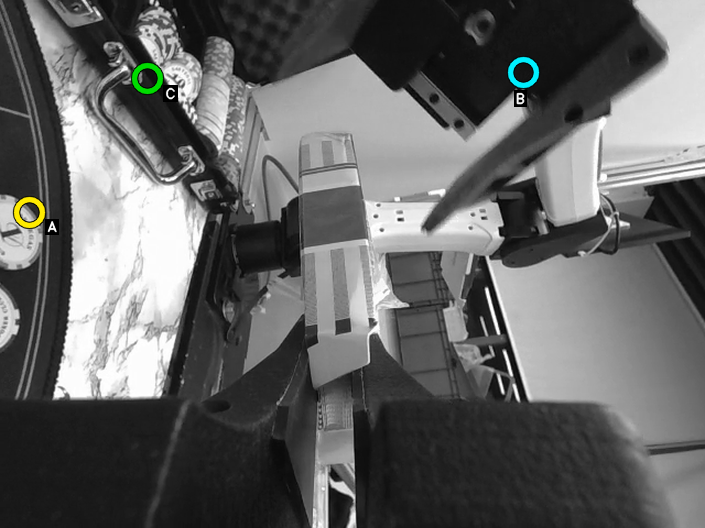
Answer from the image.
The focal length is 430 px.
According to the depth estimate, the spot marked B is 0.214 meters from the camera.
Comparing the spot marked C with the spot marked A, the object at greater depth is the spot marked C.
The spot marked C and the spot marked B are 0.280 meters apart.
